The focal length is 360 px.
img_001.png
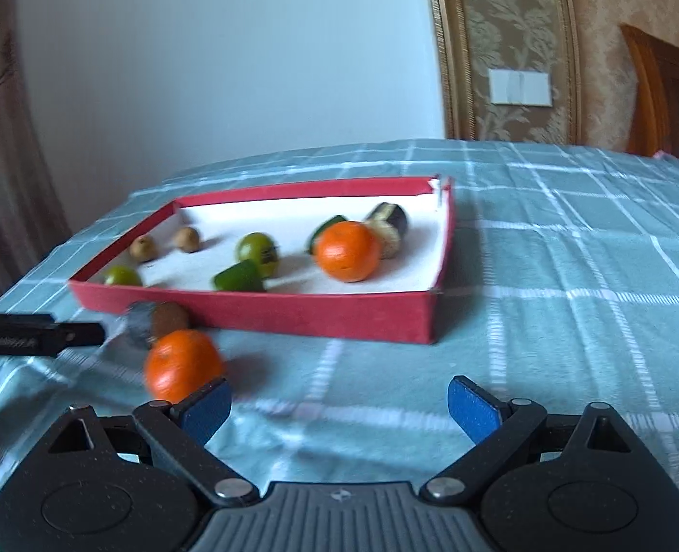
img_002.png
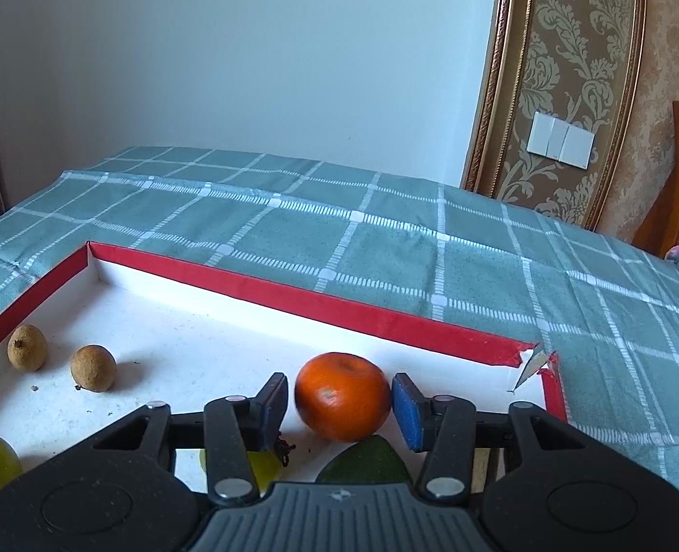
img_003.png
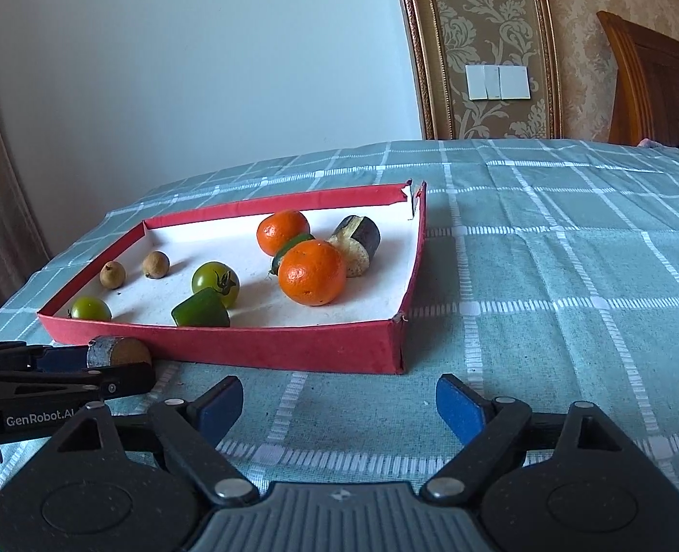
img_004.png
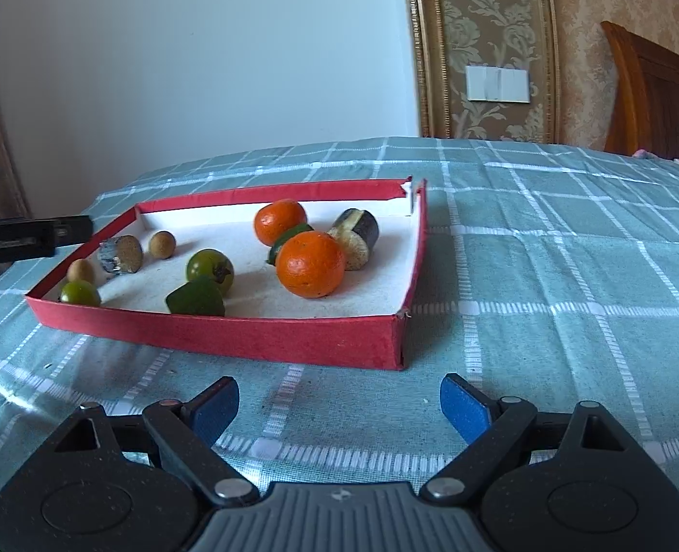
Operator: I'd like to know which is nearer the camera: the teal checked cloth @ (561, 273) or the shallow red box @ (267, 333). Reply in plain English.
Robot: I'd say the shallow red box.
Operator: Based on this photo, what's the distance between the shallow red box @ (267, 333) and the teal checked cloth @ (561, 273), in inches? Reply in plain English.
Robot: Roughly 8.0 inches.
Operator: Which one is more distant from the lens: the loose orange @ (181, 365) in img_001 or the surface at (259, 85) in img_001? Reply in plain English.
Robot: Probably the surface at (259, 85) in img_001.
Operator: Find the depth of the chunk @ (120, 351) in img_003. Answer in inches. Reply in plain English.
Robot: It's 7.2 inches away.
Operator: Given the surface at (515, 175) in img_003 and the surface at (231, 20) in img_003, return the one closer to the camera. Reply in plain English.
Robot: The surface at (515, 175) in img_003, I think.
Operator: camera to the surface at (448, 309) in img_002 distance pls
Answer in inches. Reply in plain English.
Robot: Roughly 10.4 inches.
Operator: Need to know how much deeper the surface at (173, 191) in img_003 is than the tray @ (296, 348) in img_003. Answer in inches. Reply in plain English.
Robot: The gap is 19.4 inches.
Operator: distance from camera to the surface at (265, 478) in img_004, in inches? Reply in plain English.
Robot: 5.1 inches, roughly.
